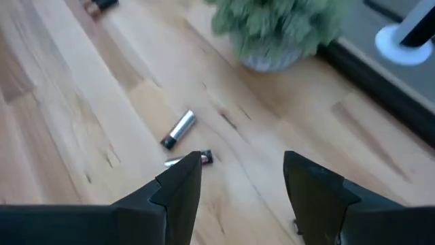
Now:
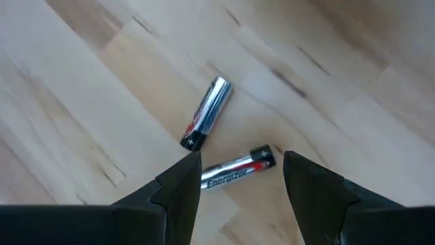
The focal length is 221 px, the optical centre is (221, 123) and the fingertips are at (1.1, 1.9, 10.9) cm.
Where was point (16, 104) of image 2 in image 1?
[67, 112]
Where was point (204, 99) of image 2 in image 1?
[179, 121]
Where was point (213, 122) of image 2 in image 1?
[182, 134]
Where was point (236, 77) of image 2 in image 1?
[199, 113]
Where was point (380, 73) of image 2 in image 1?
[277, 122]
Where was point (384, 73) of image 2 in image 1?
[280, 122]
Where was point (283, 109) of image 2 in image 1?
[222, 133]
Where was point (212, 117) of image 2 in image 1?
[181, 131]
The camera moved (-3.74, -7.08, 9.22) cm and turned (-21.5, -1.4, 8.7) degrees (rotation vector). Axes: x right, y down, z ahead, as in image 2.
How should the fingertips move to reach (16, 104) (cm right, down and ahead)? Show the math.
Match in image 1: (67, 112)
Lens distortion: small
Corrected for the turn = (67, 112) rotated by (21.5, 1.4, -8.7) degrees = (58, 50)
Disparity in y = 50 - 104 = -54 px
Pixels from centre = 50 - 123 = -73 px
Depth = (focal length · move down - pixels from centre · move ahead) / disparity = (221 · (-7.08) - (-73) · 9.22) / (-54) = (-1564.68 - (-673.06)) / (-54) = -891.62 / (-54) = 16.5 cm
Right of the camera ≈ -15.6 cm
Down from the camera ≈ -1.4 cm
From the fingertips = (right, down, depth) - fingertips = (-15.6, -1.4, 16.5) - (1.1, 1.9, 10.9) = (-16.7, -3.3, 5.6) cm
Between the fingers? no
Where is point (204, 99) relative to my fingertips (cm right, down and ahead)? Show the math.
Match in image 1: (179, 121)
Lens distortion: small
Corrected for the turn = (179, 121) rotated by (21.5, 1.4, -8.7) degrees = (175, 41)
Disparity in y = 41 - 99 = -58 px
Pixels from centre = 41 - 123 = -82 px
Depth = (focal length · move down - pixels from centre · move ahead) / disparity = (221 · (-7.08) - (-82) · 9.22) / (-58) = (-1564.68 - (-756.04)) / (-58) = -808.64 / (-58) = 13.9 cm
Right of the camera = (x - centre x) · depth / focal length = (204 - 221) · 13.9 / 221 = -1.1 cm
Down from the camera = (y - centre y) · depth / focal length = (99 - 123) · 13.9 / 221 = -1.5 cm
From the fingertips = (right, down, depth) - fingertips = (-1.1, -1.5, 13.9) - (1.1, 1.9, 10.9) = (-2.2, -3.4, 3.0) cm
Between the fingers? no
